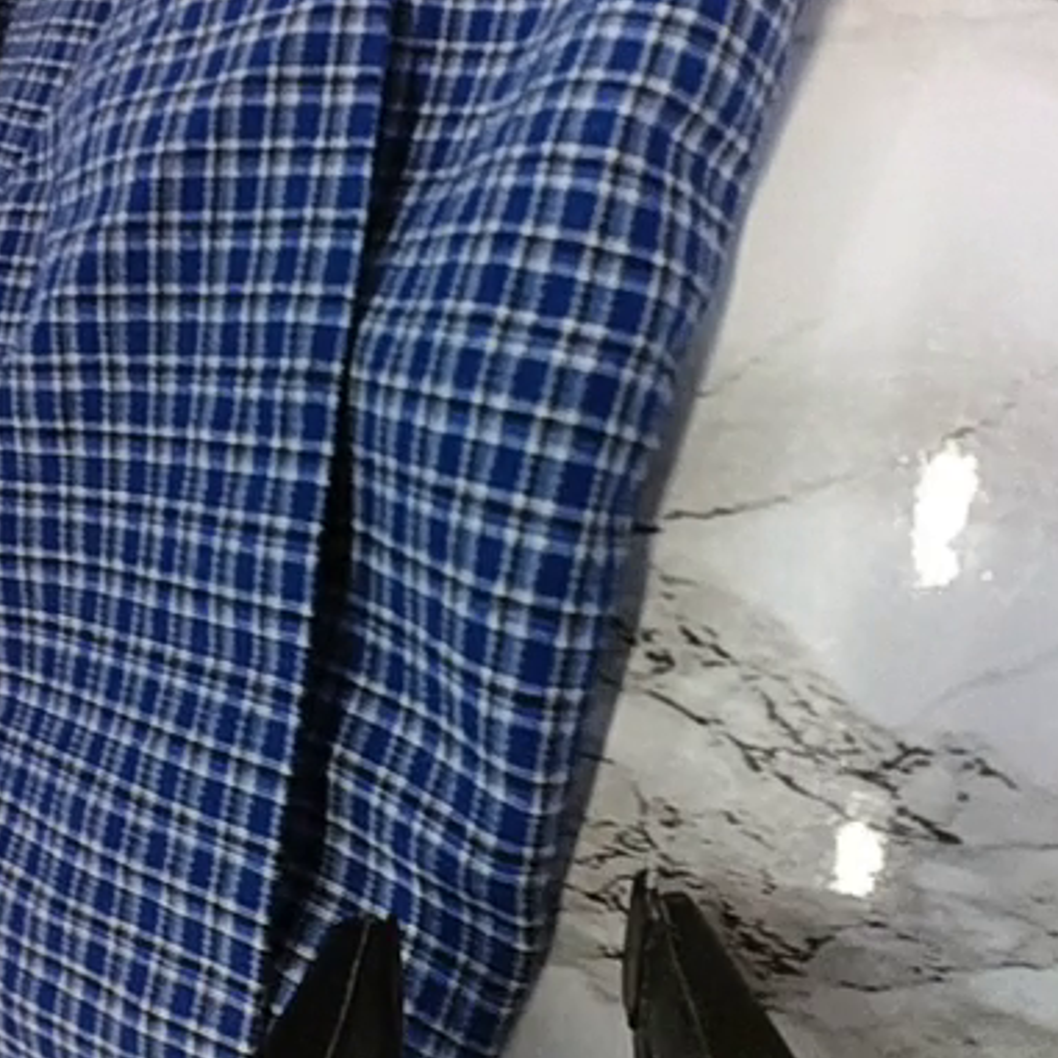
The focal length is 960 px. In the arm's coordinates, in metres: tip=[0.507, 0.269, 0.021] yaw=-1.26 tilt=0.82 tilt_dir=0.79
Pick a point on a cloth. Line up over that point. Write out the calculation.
Cloth: pixel (231, 298)
Spot straight below the gripper: (528, 947)
Offset right in the picture ≈ -0.034 m
Offset up in the picture ≈ 0.079 m
Picture right, in the arm's axes = (cos(yaw), sin(yaw)) = (cos(-1.26), sin(-1.26)) = (0.306, -0.952)
Picture up, in the arm's axes = (-sin(yaw), cos(yaw)) = (0.952, 0.306)
Move = offset right × picture right + offset up × picture up = -0.034 × (0.306, -0.952) + 0.079 × (0.952, 0.306) = (0.065, 0.057) m
Target = tip + move = (0.507, 0.269) + (0.065, 0.057) = (0.572, 0.326) m
Distance to move = √(0.065² + 0.057²) = 0.086 m
Lined up already (within 0.02 m)? 0.086 ≥ 0.02, so no
